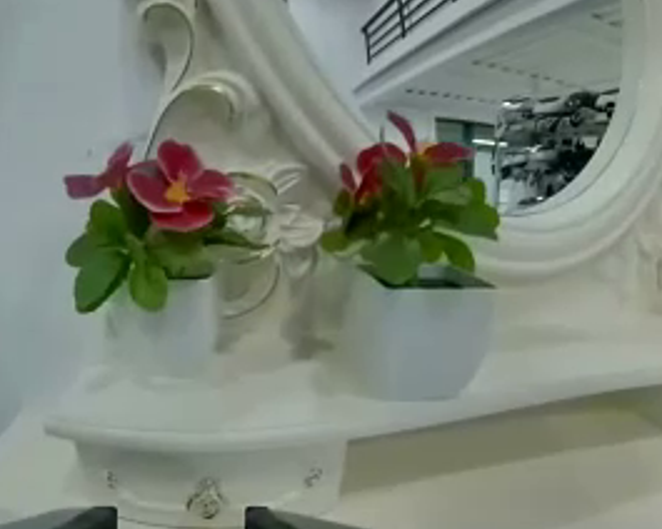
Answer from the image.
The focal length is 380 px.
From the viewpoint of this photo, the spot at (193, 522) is 19 centimetres away.
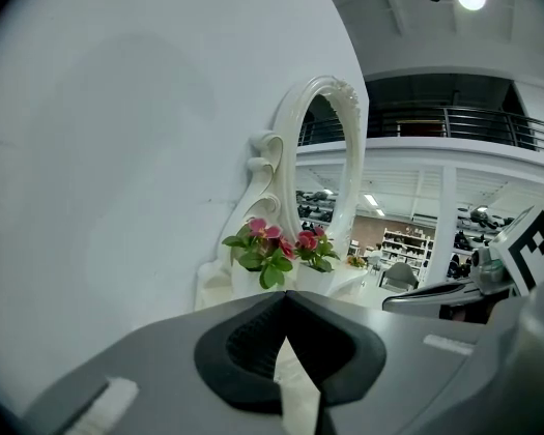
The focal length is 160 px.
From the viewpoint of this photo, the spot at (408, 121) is 210 centimetres away.
